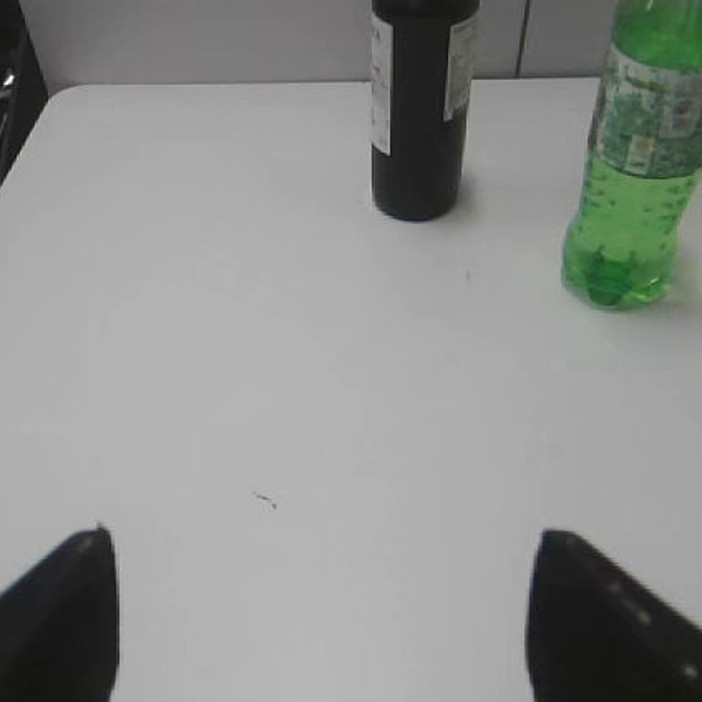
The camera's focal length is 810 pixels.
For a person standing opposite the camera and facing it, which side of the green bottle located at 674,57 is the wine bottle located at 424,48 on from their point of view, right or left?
Right.
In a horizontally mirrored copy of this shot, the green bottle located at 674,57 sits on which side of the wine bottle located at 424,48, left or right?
Left.
